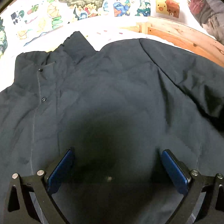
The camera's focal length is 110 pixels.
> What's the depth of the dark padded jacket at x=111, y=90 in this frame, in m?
0.147 metres
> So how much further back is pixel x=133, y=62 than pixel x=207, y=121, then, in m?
0.071 metres
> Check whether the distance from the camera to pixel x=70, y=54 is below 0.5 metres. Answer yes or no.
yes
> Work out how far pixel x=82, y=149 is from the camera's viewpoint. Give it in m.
0.112 metres
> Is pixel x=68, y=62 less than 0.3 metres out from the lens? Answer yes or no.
yes
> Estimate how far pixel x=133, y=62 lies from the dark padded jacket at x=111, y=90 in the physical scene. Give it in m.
0.069 metres
